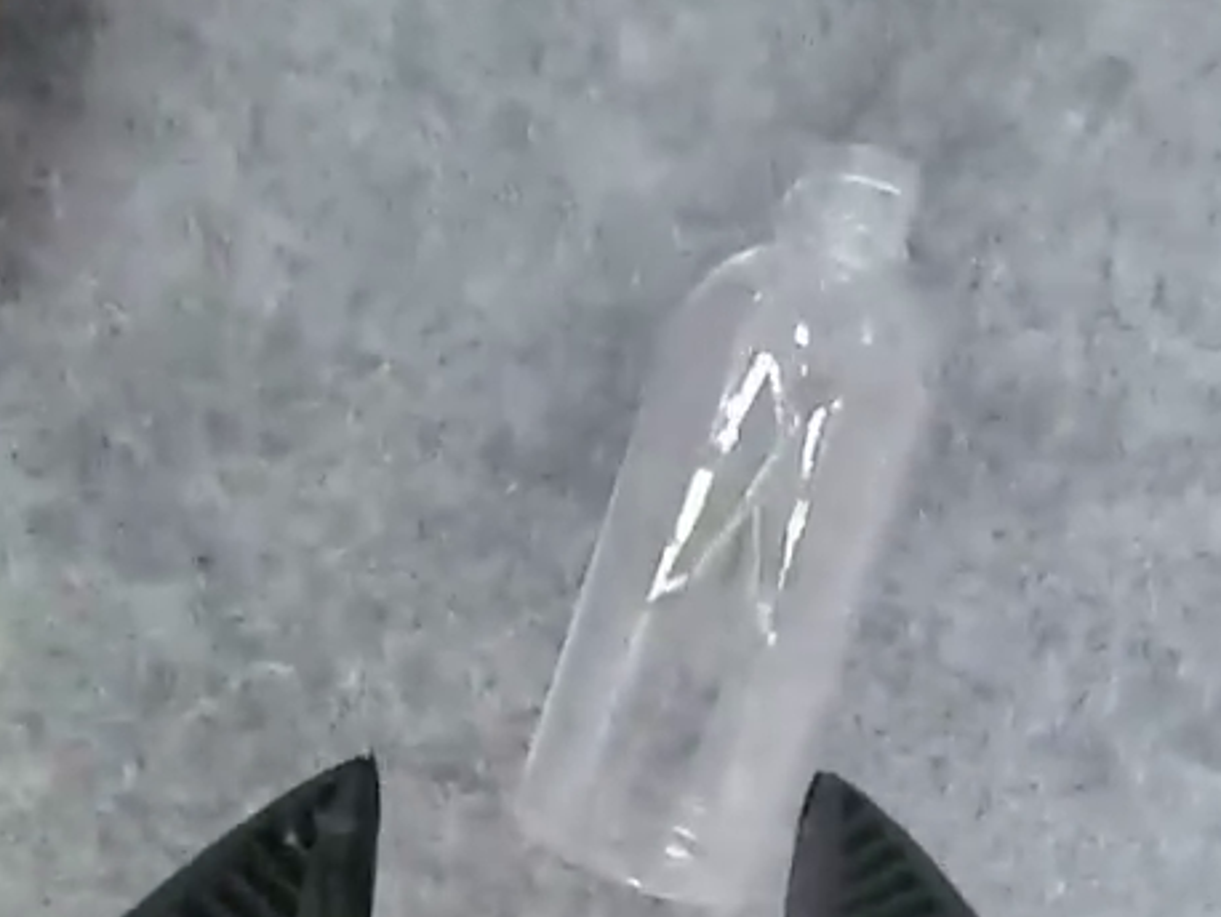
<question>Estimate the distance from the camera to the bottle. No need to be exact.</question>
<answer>Roughly 21 centimetres.</answer>
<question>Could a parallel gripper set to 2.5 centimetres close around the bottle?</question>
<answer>No.</answer>
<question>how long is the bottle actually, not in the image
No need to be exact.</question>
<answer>Roughly 14 centimetres.</answer>
